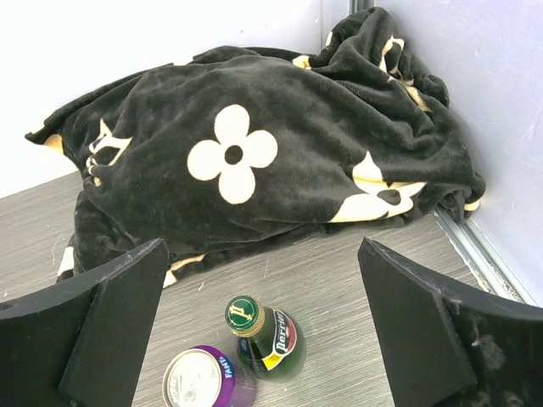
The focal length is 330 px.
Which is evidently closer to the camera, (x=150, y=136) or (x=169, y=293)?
(x=150, y=136)

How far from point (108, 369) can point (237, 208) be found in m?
0.292

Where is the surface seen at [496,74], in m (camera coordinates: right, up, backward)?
(0.246, 0.142, -0.352)

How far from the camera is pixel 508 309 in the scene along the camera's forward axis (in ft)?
0.232

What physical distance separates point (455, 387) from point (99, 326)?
0.091 m

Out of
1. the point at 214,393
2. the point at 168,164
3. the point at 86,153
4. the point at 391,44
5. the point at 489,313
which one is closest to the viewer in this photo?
the point at 489,313

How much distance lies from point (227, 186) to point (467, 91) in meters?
0.312

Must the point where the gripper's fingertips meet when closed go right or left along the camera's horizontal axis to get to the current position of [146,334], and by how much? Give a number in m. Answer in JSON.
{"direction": "left", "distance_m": 0.044}

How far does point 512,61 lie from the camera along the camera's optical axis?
33.0 cm

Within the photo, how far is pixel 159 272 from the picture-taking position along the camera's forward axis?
0.141m

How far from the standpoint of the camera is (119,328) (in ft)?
0.341

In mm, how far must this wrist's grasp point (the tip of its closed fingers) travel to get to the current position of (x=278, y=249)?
314

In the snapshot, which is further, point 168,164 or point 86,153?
point 86,153

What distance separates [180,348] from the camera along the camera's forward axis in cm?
41.5

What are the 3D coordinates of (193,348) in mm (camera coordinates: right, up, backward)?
(-67, -128, -302)

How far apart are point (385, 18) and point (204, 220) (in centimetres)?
37.9

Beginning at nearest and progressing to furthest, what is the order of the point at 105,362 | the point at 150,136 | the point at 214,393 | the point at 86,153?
the point at 105,362 < the point at 214,393 < the point at 150,136 < the point at 86,153

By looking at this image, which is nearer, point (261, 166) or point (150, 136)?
point (261, 166)

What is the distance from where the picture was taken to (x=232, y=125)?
39.6 centimetres

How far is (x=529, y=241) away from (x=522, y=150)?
0.111 metres

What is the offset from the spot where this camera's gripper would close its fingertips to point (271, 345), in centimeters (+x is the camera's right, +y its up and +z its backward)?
(0.6, -9.6, -12.3)

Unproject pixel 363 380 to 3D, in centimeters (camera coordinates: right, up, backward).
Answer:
(10.5, -18.9, -36.1)

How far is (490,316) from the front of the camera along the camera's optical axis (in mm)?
63

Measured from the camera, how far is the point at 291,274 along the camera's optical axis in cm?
43.9

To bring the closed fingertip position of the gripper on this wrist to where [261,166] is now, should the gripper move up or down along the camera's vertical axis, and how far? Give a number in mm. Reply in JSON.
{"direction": "up", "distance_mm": 65}

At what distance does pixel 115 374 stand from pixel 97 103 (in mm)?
528

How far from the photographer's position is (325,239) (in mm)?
456
